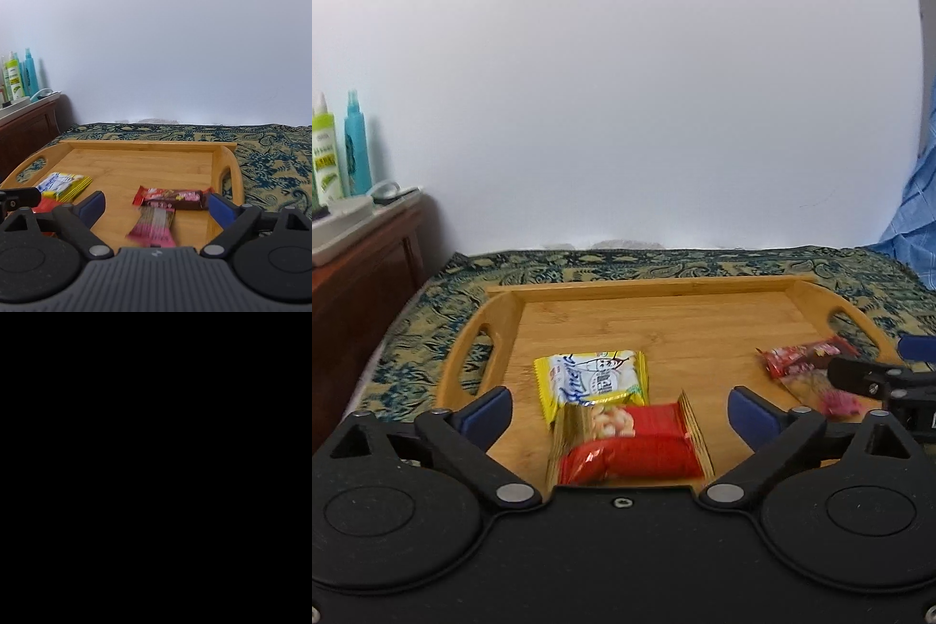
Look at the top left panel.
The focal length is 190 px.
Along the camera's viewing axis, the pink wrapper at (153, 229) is 174 millimeters out.
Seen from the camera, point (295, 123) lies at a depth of 480 millimeters.
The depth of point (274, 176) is 262 millimeters.
